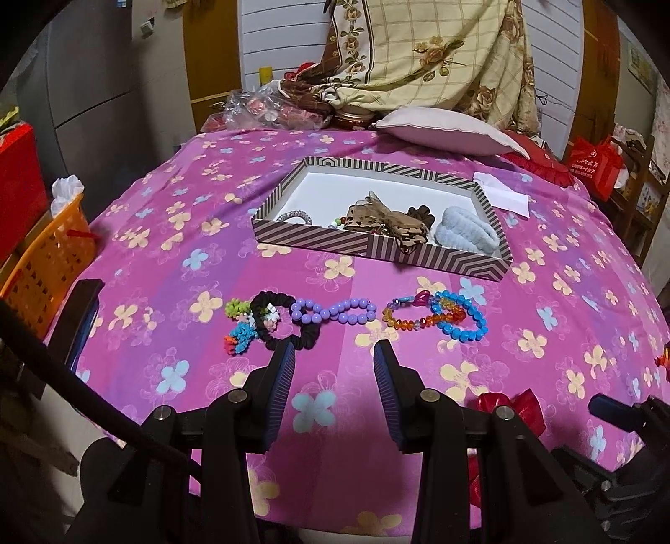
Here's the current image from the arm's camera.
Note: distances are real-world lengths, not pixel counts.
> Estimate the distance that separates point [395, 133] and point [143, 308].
628 mm
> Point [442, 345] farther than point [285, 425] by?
50 mm
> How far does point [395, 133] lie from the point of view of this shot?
551 mm
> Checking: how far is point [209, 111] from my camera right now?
1052 mm
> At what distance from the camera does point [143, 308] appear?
250 mm
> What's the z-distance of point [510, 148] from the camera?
493 mm
